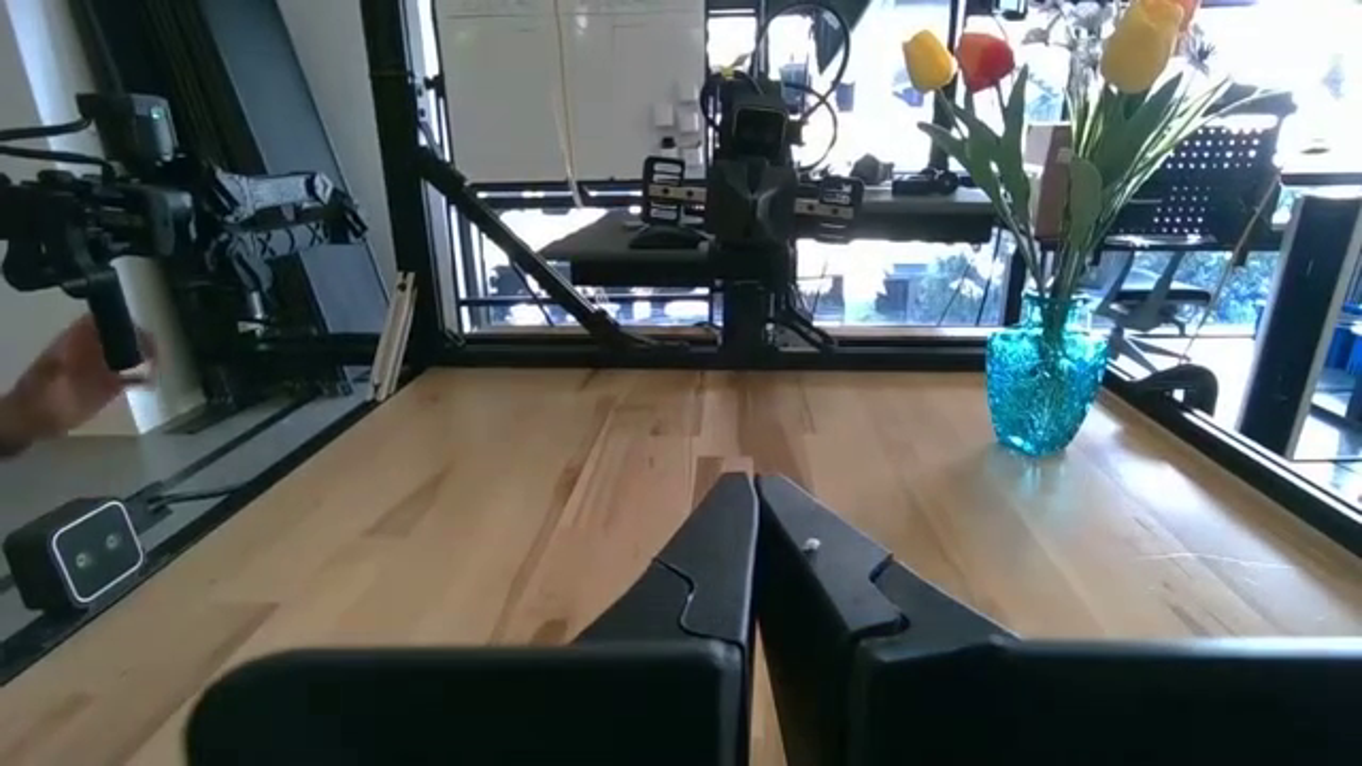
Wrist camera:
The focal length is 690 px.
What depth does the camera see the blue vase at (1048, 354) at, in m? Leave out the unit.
0.528
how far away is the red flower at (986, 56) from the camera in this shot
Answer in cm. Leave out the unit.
48.3
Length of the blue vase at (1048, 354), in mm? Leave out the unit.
123
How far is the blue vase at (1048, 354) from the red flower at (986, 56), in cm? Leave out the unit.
22.2
